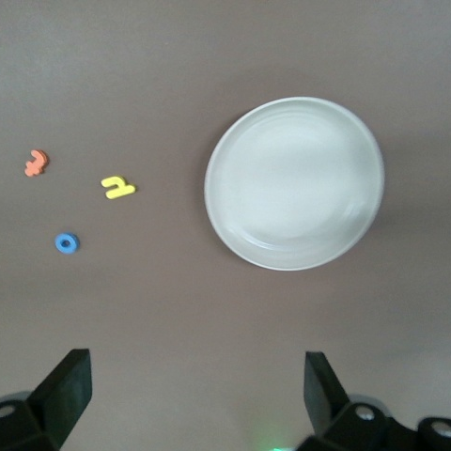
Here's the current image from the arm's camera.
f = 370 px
Laterally, the plate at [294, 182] lies away from the gripper tips by 9.4cm to the right.
